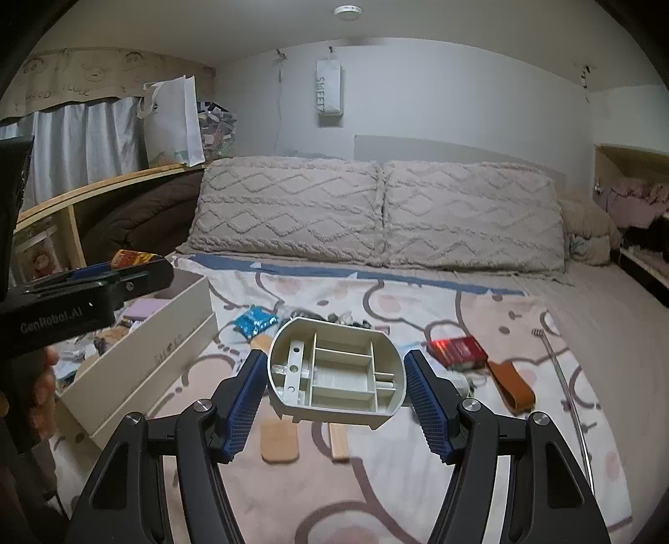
Prompt: Along the viewing direction, how far away is the red packet at (458, 352)? Answer in inches. A rough figure will do.
Response: 14 inches

Prompt: How much greater is the camera distance to pixel (306, 223) than to the blue foil sachet at (255, 320)? Answer in inches. A rough figure will do.
Response: 13 inches

Prompt: checking depth order, the grey plastic organiser tray at (337, 375) or the brown leather strap at (512, 387) nearer the camera?
Response: The grey plastic organiser tray

Prompt: Pixel (479, 197) is further than pixel (341, 392) by how much? Answer in inches. A rough figure will do.
Response: 23 inches

Prompt: Is pixel (260, 437) more remote from the camera than pixel (199, 360)?
Response: No

Prompt: Depth to pixel (422, 462), please. Answer in inches. A rough figure will do.
Response: 9 inches

Prompt: pixel (454, 437) further than 3.9 inches from cam
Response: No

